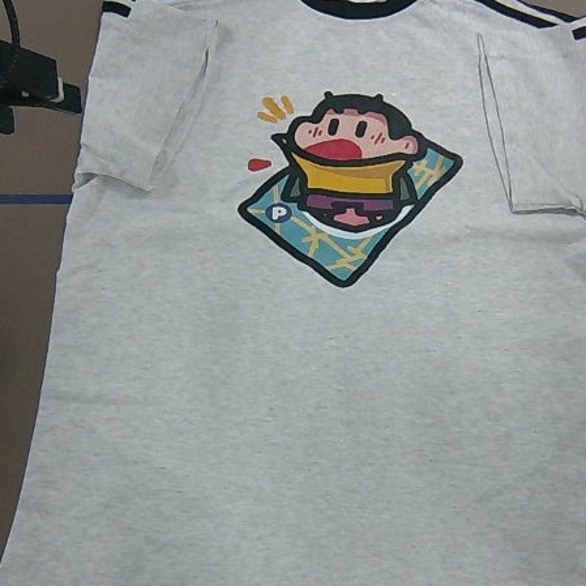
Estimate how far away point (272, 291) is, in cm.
86.3
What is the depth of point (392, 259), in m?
0.870
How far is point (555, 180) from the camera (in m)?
0.895
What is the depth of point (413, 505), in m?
0.792
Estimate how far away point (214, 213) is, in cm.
88.7
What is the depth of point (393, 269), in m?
0.868
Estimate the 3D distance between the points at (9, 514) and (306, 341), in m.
0.297
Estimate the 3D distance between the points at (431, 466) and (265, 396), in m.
0.161
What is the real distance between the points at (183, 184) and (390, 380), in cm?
28.5
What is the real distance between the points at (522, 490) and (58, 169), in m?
0.544
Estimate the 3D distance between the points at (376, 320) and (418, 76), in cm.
27.4
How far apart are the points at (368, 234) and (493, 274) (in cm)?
12.6
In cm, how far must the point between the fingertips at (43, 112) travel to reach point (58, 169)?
18.8
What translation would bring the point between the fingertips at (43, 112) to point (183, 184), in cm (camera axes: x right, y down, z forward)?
7.6, 3.3, 17.5
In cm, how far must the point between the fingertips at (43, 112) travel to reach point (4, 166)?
20.9
